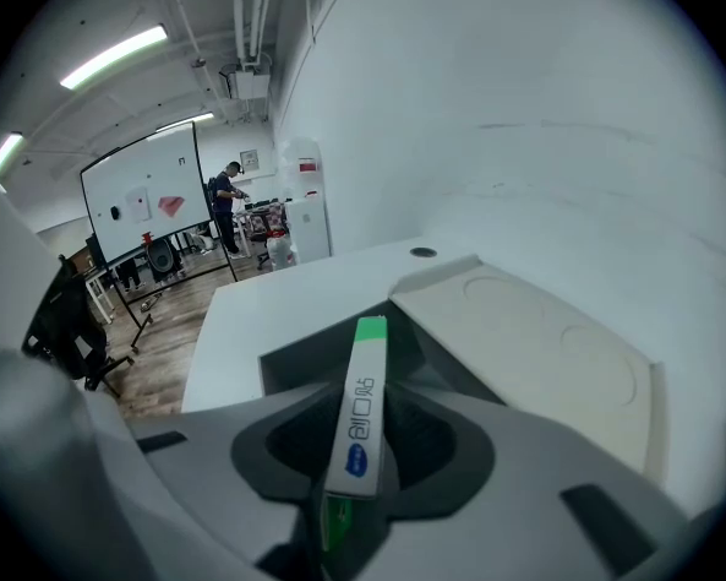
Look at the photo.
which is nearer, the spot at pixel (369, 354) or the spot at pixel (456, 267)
the spot at pixel (369, 354)
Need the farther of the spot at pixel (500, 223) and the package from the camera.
the spot at pixel (500, 223)
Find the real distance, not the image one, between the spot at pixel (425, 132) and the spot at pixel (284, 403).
approximately 25.6 inches
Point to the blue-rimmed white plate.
No blue-rimmed white plate in view, so I can't say.
